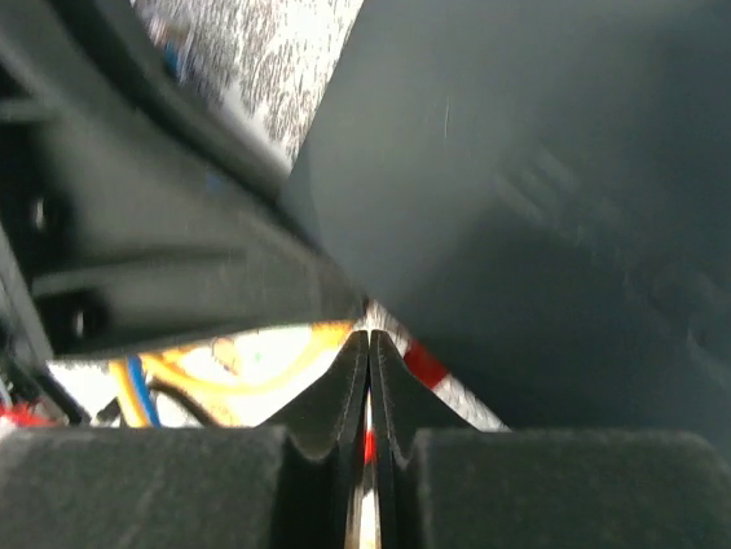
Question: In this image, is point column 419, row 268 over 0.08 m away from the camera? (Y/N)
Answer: Y

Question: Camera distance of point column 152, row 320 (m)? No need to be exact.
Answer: Estimated at 0.13 m.

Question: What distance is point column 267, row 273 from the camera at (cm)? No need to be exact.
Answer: Roughly 13 cm.

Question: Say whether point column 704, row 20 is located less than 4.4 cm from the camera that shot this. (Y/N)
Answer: N

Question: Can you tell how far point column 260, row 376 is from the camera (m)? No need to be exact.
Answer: Close to 0.21 m.

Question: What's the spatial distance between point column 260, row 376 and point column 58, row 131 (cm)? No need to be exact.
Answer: That's roughly 13 cm.

